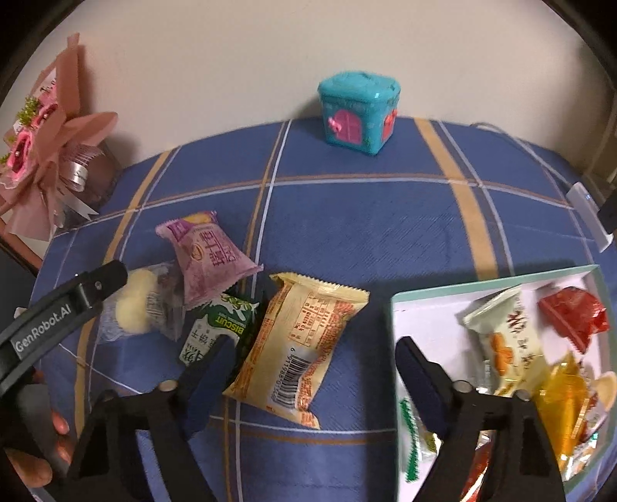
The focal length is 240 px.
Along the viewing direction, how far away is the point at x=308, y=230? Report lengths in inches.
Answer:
about 8.1 inches
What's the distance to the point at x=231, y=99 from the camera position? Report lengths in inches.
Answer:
about 11.4 inches
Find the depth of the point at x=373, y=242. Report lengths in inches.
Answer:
about 7.6 inches
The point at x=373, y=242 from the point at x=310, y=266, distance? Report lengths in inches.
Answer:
about 2.2 inches
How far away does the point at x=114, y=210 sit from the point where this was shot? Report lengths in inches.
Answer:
about 11.0 inches
